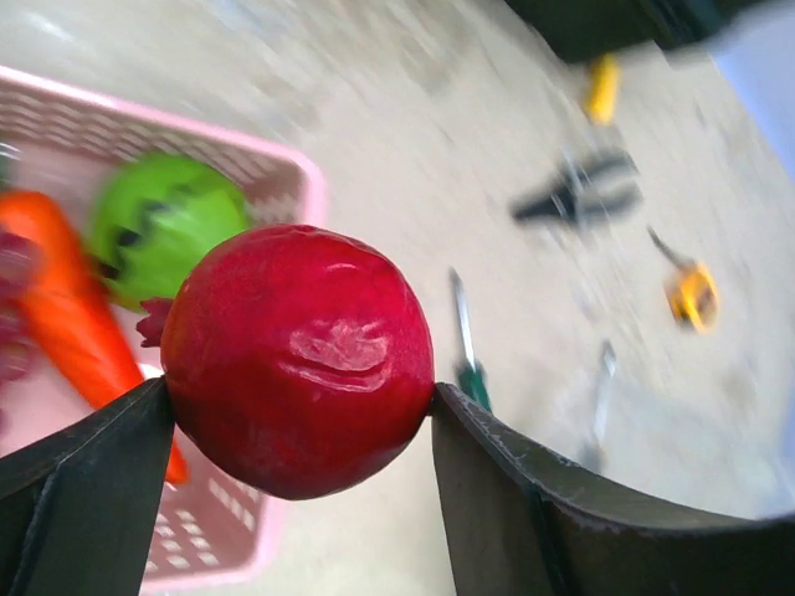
[request] Determine the physical width of the red round fruit @ 298,344. Report lengths in centimeters.
[reply] about 6.4 centimeters
[request] Give the depth of the green-handled screwdriver relative to the camera. Report lengths in centimeters.
[reply] about 42.2 centimeters
[request] Which lies at a shorter distance from the camera: the red round fruit @ 298,344 or the basket?
[reply] the red round fruit
